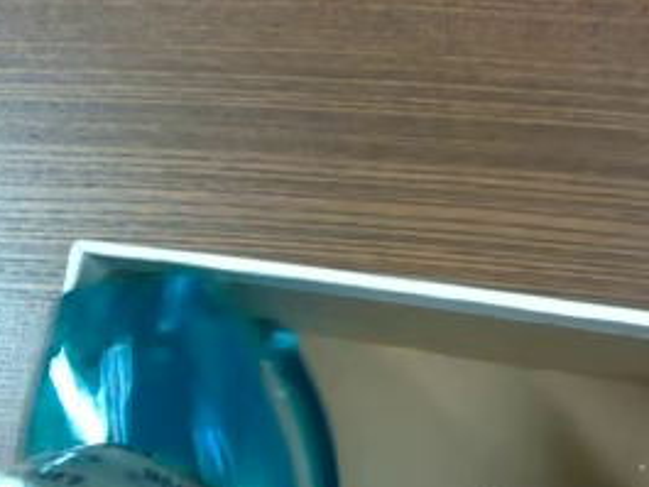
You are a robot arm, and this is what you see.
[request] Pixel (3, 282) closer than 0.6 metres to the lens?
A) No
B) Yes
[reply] B)
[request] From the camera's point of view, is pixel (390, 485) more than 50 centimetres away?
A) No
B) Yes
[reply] A)
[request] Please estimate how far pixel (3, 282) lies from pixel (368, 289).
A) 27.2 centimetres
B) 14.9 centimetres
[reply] B)
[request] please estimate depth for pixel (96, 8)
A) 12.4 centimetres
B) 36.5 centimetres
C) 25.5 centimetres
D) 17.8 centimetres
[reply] C)
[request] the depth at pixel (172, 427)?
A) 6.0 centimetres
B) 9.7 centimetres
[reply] B)
